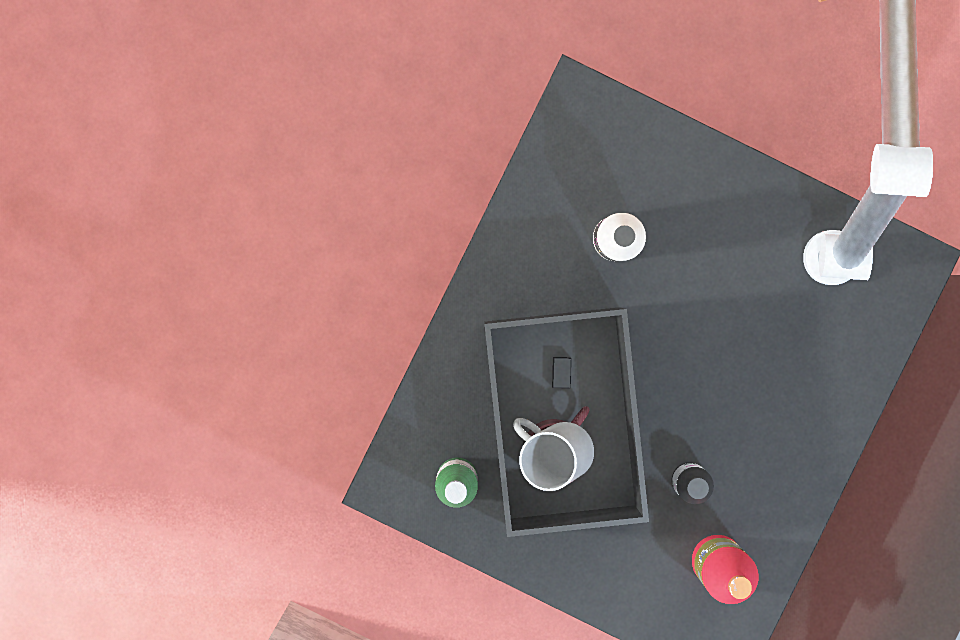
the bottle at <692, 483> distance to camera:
3.3 m
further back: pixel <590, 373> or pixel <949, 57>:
Pixel <949, 57>
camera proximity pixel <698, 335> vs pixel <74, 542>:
Pixel <698, 335>
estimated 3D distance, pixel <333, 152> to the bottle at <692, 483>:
1.1 m
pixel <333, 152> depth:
4.0 m
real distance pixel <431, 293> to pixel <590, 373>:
0.7 m
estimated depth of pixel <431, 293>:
4.0 m
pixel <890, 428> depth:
3.8 m
